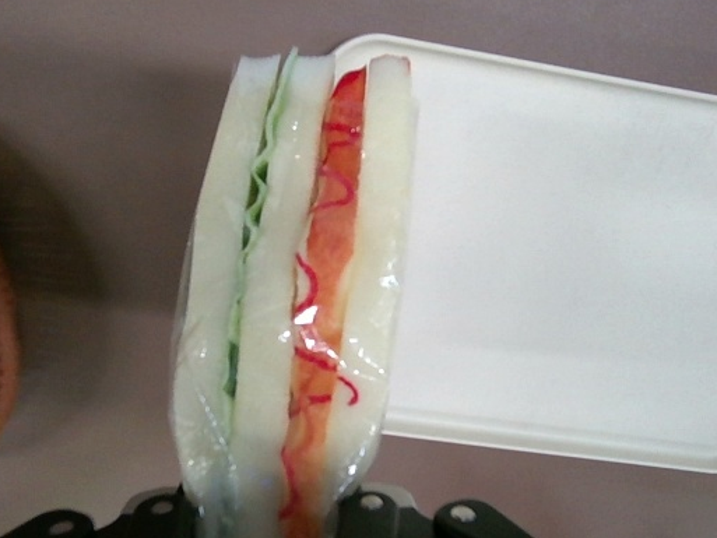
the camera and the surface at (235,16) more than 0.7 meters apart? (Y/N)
N

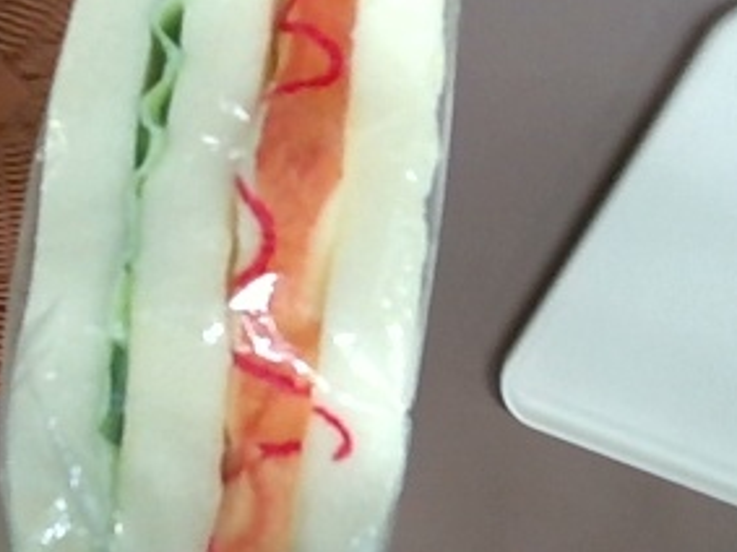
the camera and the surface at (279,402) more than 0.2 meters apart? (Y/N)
N

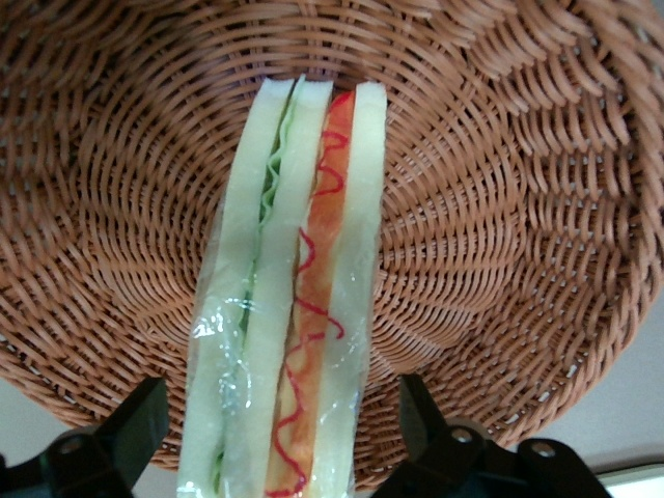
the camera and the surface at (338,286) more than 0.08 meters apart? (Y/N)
Y

